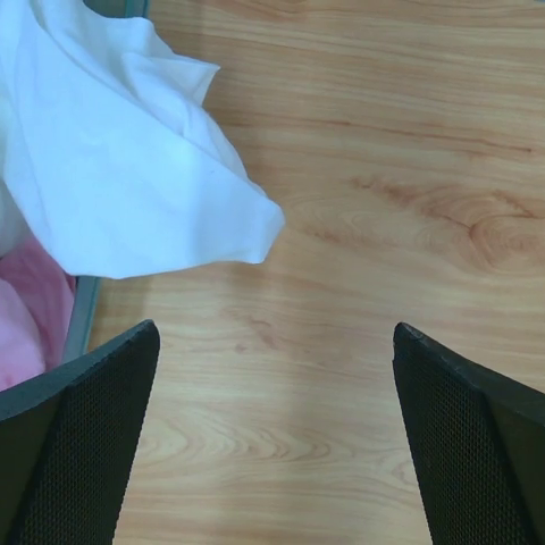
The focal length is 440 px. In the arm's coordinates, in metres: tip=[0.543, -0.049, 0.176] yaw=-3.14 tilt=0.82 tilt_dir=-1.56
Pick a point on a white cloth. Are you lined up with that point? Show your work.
White cloth: at (127, 182)
Where the gripper would land, going straight down: (278, 295)
Error right in the picture ≈ -0.068 m
Error up in the picture ≈ 0.059 m
Picture right, in the arm's axes = (cos(yaw), sin(yaw)) = (cos(-3.14), sin(-3.14)) = (-1.000, -0.002)
Picture up, in the arm's axes = (-sin(yaw), cos(yaw)) = (0.002, -1.000)
Move = error right × picture right + error up × picture up = -0.068 × (-1.000, -0.002) + 0.059 × (0.002, -1.000) = (0.068, -0.059) m
New position = tip + move = (0.543, -0.049) + (0.068, -0.059) = (0.611, -0.108) m
Length of the move = √(0.068² + (-0.059)²) = 0.090 m
Lined up (within 0.02 m)? 0.090 ≥ 0.02, so no
